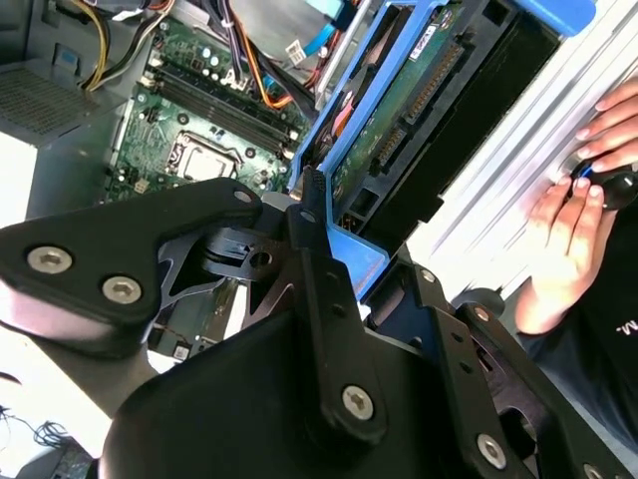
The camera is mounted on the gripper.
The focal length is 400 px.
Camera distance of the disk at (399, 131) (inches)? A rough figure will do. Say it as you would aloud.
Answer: Five inches.
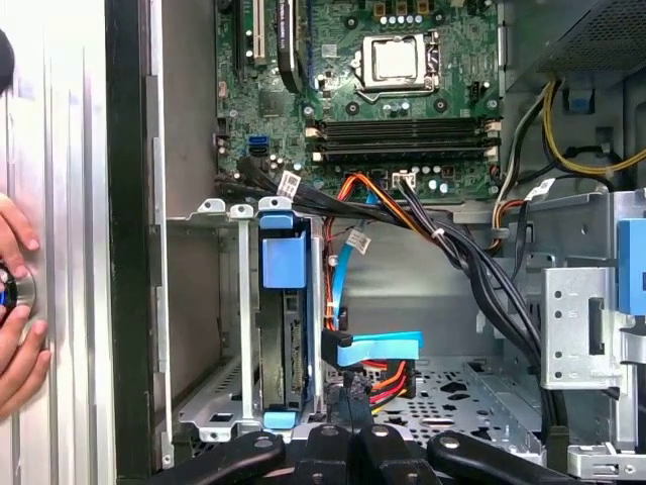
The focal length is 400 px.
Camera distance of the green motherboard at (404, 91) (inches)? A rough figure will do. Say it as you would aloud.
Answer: Thirteen inches.
